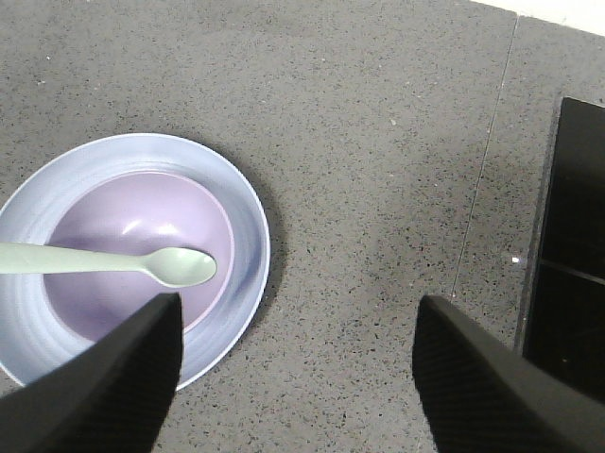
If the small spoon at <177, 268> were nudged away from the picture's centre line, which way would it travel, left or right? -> Left.
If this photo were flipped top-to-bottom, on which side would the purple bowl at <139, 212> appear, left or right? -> Left.
